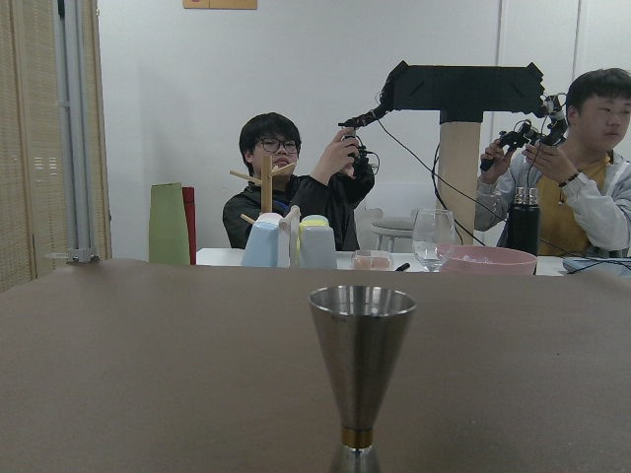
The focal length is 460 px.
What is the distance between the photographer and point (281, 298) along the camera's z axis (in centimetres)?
59.0

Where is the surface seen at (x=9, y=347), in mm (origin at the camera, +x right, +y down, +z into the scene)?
(-282, 100, 420)

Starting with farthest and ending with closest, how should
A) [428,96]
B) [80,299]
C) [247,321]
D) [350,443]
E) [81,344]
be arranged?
1. [428,96]
2. [80,299]
3. [247,321]
4. [81,344]
5. [350,443]

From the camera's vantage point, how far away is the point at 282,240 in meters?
0.80

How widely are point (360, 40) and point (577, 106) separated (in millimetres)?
1382

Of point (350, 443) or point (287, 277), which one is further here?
point (287, 277)

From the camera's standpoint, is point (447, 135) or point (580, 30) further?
point (580, 30)

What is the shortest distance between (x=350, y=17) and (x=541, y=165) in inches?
61.48

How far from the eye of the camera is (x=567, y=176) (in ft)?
4.43

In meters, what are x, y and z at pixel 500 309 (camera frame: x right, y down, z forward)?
(0.226, 0.087, 0.564)

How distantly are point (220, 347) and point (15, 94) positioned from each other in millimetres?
1315

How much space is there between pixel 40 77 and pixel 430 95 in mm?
1219

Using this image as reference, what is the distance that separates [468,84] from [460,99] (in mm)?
43

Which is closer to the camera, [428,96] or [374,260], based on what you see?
[374,260]

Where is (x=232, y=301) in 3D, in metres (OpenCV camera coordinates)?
(-0.105, 0.078, 0.576)

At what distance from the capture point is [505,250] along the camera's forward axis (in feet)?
3.29

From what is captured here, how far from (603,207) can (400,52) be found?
1.53 m

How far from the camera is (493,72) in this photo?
1251 millimetres

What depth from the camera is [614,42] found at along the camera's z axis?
97.50 inches

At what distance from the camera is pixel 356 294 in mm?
224

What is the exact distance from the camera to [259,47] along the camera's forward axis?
8.186 feet

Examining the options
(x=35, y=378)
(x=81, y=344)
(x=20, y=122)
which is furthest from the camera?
(x=20, y=122)

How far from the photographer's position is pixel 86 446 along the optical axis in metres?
0.28
